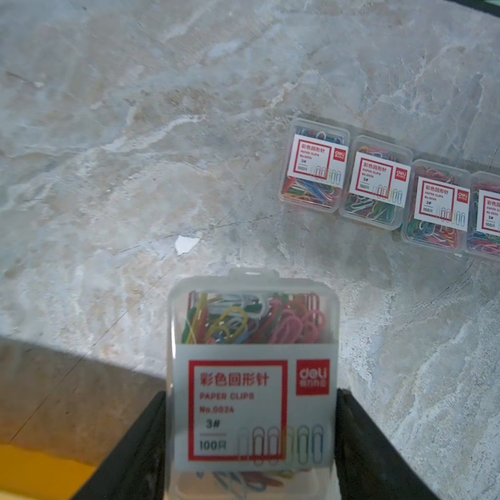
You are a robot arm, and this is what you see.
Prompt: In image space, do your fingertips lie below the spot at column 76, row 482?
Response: No.

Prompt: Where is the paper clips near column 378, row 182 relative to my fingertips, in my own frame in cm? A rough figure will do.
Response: Should be 11 centimetres to the right, 3 centimetres up and 17 centimetres forward.

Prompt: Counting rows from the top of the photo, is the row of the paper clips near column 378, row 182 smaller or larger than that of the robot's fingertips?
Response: The row number is smaller for the paper clips near column 378, row 182.

